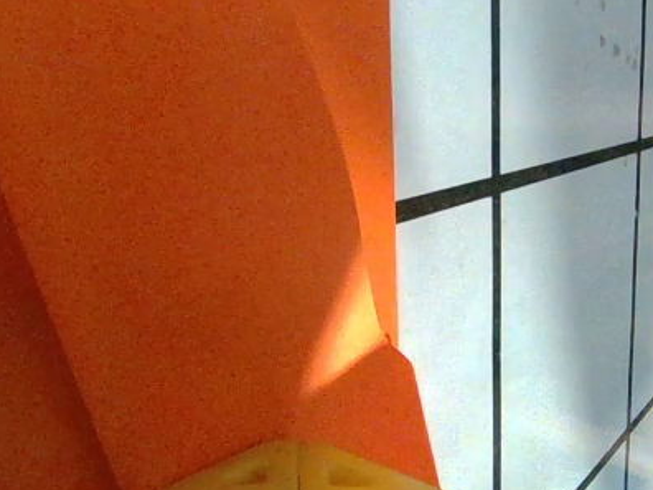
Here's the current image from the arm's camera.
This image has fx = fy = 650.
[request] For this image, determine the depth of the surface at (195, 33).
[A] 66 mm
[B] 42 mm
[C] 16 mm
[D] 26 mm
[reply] [A] 66 mm
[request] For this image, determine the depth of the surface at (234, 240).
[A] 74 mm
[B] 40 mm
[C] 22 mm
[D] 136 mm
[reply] [A] 74 mm
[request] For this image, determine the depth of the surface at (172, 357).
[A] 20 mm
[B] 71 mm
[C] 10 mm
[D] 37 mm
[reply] [B] 71 mm
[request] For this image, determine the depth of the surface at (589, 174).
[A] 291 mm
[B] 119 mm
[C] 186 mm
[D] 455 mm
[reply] [C] 186 mm
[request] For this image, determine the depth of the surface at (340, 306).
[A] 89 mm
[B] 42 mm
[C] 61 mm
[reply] [A] 89 mm
